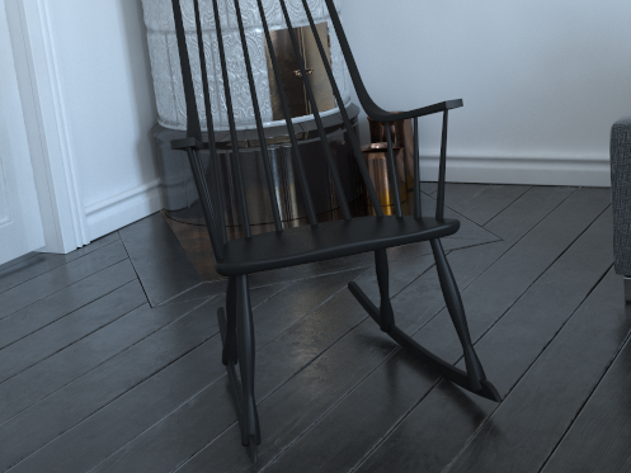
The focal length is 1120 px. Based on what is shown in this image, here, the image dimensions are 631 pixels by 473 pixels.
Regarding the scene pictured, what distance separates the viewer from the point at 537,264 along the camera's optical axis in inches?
127

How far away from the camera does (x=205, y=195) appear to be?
225 cm

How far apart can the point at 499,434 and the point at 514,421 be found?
0.06m

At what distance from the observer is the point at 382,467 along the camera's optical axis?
217 centimetres

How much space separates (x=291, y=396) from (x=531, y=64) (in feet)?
6.29

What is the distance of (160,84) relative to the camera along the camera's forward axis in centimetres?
401

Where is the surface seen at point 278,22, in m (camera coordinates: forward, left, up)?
(3.80, 0.12, 0.73)

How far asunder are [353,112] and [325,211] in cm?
39

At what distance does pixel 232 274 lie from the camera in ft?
7.27

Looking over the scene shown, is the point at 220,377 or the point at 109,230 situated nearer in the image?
the point at 220,377

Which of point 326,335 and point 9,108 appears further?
point 9,108

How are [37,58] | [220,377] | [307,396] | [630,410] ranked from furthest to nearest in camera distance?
1. [37,58]
2. [220,377]
3. [307,396]
4. [630,410]

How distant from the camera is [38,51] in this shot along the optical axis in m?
3.69

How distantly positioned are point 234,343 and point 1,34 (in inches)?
61.6

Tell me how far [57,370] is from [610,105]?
6.90 ft

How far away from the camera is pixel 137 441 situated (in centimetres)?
242

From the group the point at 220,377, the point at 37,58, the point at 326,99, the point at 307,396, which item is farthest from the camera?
the point at 326,99

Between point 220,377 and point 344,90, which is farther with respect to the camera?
point 344,90

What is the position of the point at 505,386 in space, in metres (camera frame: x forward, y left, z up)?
(2.45, -0.42, -0.33)

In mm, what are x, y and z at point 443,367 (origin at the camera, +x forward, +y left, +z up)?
(2508, -288, -293)

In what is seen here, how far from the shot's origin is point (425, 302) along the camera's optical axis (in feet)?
9.89

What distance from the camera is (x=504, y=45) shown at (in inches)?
157

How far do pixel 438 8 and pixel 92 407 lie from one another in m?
2.13
